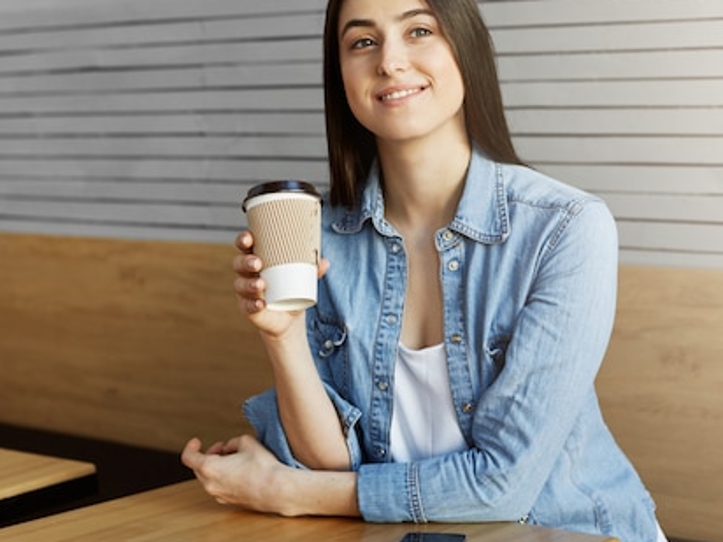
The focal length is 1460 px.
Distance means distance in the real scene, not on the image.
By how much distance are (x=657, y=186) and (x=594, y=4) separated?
348mm

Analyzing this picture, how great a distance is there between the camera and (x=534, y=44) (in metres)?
2.73

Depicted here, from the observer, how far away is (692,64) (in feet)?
8.37

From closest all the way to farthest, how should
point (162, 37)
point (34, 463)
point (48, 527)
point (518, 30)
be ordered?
point (48, 527), point (34, 463), point (518, 30), point (162, 37)

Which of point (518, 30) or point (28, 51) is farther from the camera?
point (28, 51)

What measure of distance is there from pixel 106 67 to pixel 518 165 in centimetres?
163

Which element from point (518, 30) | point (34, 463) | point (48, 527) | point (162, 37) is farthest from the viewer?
point (162, 37)

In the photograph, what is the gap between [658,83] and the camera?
2.59m

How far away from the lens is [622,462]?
6.69 feet

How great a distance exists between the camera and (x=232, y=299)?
319 cm

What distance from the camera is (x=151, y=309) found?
3359mm

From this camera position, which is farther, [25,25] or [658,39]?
[25,25]

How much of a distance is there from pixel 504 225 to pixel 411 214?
0.16 m

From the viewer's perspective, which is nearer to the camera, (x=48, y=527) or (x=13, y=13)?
(x=48, y=527)

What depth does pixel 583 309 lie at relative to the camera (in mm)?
1863

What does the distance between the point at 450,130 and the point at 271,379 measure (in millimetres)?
1249

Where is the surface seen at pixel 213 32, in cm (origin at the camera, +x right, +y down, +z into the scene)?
(-33, -53, 321)

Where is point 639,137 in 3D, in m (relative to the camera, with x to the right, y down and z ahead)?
(0.50, -0.24, 2.63)

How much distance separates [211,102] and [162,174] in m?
0.23

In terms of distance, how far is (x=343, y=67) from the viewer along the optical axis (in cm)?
203

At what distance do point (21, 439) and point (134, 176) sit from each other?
68 centimetres

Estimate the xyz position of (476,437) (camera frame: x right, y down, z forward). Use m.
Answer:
(0.15, 0.21, 1.88)

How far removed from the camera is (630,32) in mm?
2609
